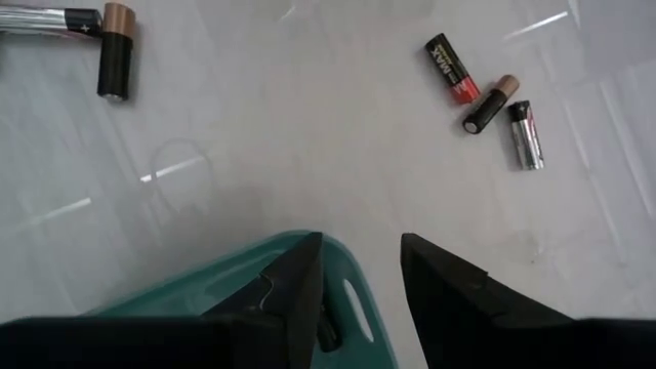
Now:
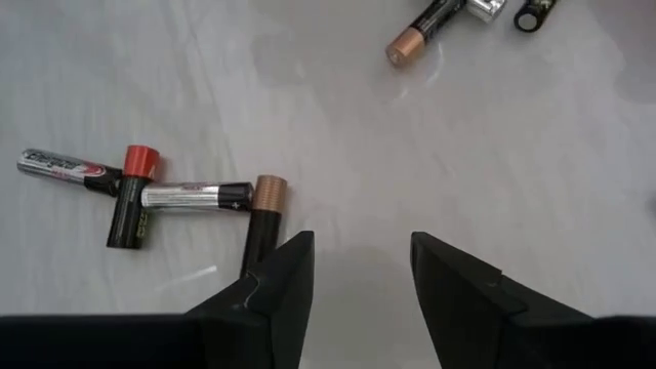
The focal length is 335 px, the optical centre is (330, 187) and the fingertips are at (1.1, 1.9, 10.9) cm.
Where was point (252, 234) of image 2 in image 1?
[105, 56]
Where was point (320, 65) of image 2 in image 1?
out of view
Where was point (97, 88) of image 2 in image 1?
out of view
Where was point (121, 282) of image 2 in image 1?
out of view
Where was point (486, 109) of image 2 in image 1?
out of view
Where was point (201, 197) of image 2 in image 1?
[47, 18]
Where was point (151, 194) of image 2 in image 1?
out of view
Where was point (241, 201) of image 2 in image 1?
[90, 25]
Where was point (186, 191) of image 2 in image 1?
[28, 11]
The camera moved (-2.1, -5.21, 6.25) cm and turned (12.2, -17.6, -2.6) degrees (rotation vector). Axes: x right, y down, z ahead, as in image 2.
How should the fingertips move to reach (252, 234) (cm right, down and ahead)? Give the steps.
Same point in image 1: (105, 56)
Lens distortion: small
Without the rotation = (105, 56) rotated by (-12.2, 17.6, 2.6) degrees = (243, 139)
Parallax in y = 139 − 234 = -95 px
Pixels from centre = 139 − 187 = -48 px
Depth = (focal length × move down − pixels from centre × move ahead) / parallax = (335 × (-5.21) − (-48) × 6.25) / (-95) = (-1745.35 − (-300)) / (-95) = -1445.35 / (-95) = 15.2 cm
Right of the camera = (x − centre x) × depth / focal length = (252 − 330) × 15.2 / 335 = -3.5 cm
Down from the camera = (y − centre y) × depth / focal length = (234 − 187) × 15.2 / 335 = 2.1 cm
From the fingertips = (right, down, depth) − fingertips = (-3.5, 2.1, 15.2) − (1.1, 1.9, 10.9) = (-4.6, 0.2, 4.3) cm
Would the fingertips close on that exact spot? no
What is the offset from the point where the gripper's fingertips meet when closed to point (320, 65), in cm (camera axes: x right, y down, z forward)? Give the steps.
Same point in image 1: out of view, so can't triangulate
Depth ≈ 17.7 cm
Right of the camera = (x − centre x) × depth / focal length = (320 − 330) × 17.7 / 335 = -0.5 cm
Down from the camera = (y − centre y) × depth / focal length = (65 − 187) × 17.7 / 335 = -6.4 cm
From the fingertips = (right, down, depth) − fingertips = (-0.5, -6.4, 17.7) − (1.1, 1.9, 10.9) = (-1.6, -8.3, 6.8) cm
Would the fingertips close on that exact spot? no
